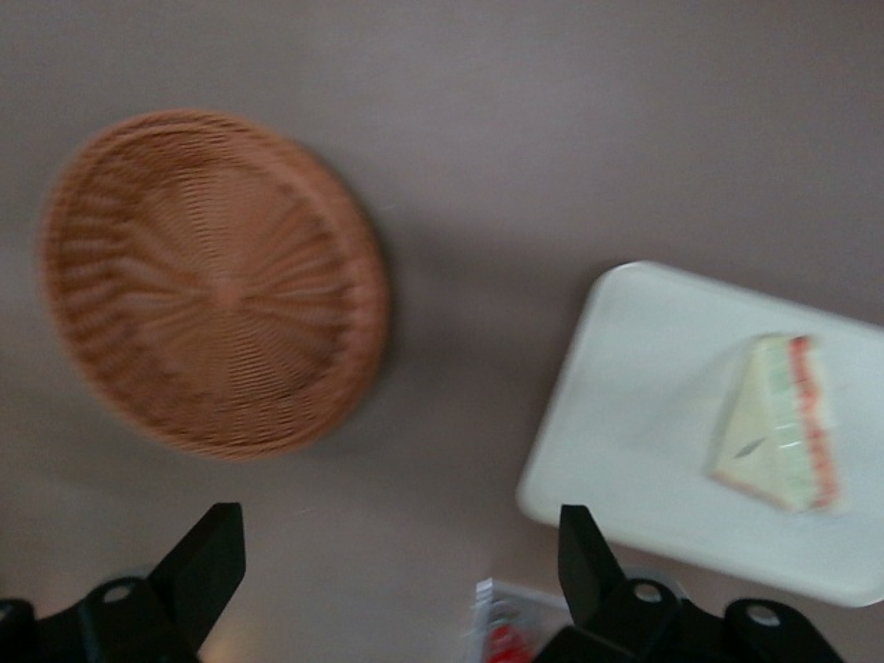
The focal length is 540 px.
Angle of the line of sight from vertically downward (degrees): 18°
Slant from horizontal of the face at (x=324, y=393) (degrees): 48°
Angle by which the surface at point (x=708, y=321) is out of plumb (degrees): 90°
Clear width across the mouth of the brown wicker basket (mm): 270 millimetres
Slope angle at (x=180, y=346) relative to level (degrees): 3°
